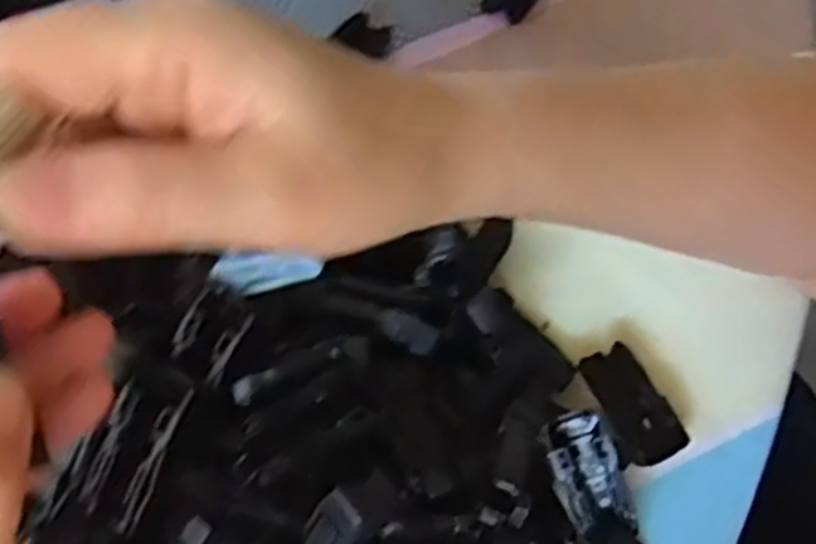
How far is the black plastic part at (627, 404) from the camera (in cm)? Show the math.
Endpoints: (607, 351), (662, 462)
Physical span ≈ 4.6 cm
Span in the image = √((662 - 607)² + (462 - 351)²) = 124 px
Focal length ≈ 920 px
Depth = focal length × physical span / span in the image = 920 × 4.6 / 124 = 34.1 cm
